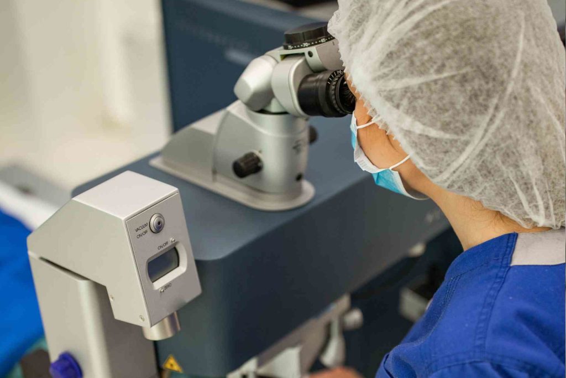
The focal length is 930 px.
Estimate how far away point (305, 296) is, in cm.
144.3
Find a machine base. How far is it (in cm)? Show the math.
Location: (241, 189)
Endpoints: (149, 164), (304, 204)
Apparent size = √((304 - 149)² + (204 - 164)²) = 160 px
Physical size ≈ 24.1 cm
Distance from the camera = focal length · physical size / apparent size = 930 · 24.1 / 160 = 140.1 cm
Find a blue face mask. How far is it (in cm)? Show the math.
Location: (377, 172)
Endpoints: (350, 126), (415, 198)
Apparent size = √((415 - 350)² + (198 - 126)²) = 97 px
Physical size ≈ 13.0 cm
Distance from the camera = focal length · physical size / apparent size = 930 · 13.0 / 97 = 124.6 cm
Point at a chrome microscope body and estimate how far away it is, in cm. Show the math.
Location: (265, 124)
Endpoints: (209, 189), (336, 43)
Apparent size = √((336 - 209)² + (189 - 43)²) = 194 px
Physical size ≈ 27.8 cm
Distance from the camera = focal length · physical size / apparent size = 930 · 27.8 / 194 = 133.3 cm
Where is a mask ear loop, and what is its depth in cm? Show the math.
Location: (392, 166)
Endpoints: (362, 124), (398, 165)
Apparent size = √((398 - 362)² + (165 - 124)²) = 55 px
Physical size ≈ 7.1 cm
Distance from the camera = focal length · physical size / apparent size = 930 · 7.1 / 55 = 120.1 cm
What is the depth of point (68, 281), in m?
1.241
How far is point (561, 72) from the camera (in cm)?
114.1
